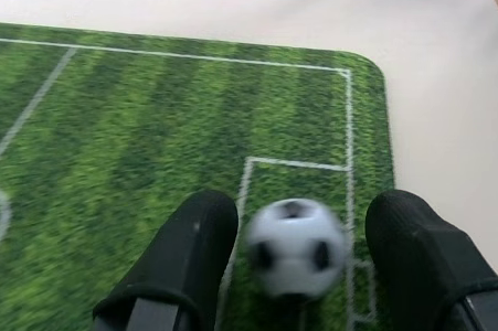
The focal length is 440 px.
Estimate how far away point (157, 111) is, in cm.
15.3
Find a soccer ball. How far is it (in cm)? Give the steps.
Pixel: (295, 238)
Opposite edges: (247, 249), (346, 249)
Size in the image = 346 - 247 = 99 px
Physical size: about 2.2 cm
Depth = focal length * physical size / size in the image = 440 * 2.2 / 99 = 9.8 cm
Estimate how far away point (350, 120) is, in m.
0.155
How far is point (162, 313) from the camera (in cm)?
6.2
